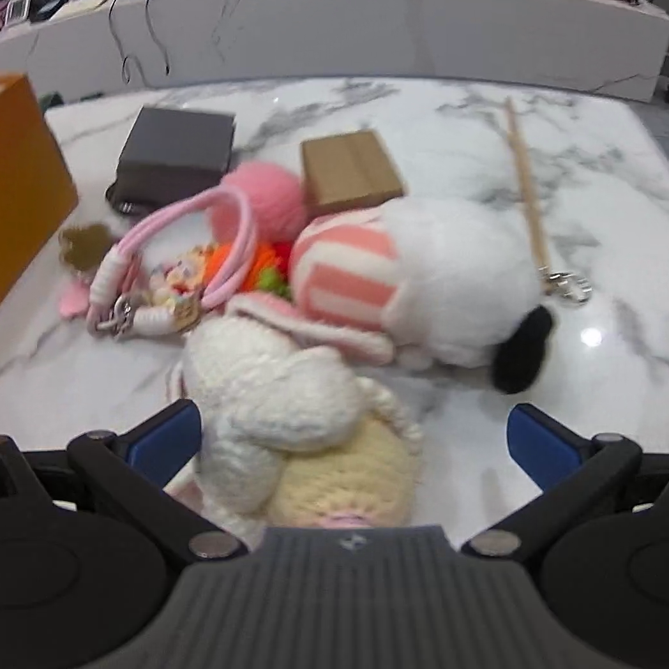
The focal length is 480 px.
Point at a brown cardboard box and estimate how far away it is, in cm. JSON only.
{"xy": [350, 170], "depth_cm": 23.6}
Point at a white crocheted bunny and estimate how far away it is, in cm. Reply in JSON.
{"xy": [274, 399], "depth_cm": 13.9}
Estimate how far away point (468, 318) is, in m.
0.187
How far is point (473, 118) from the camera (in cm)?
37.5
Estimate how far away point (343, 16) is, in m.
1.125
